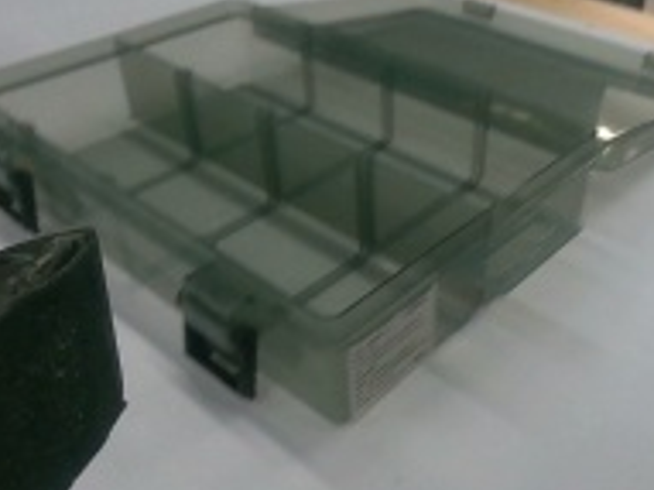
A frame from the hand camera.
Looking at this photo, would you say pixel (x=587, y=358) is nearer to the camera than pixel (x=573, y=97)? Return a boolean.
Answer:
True
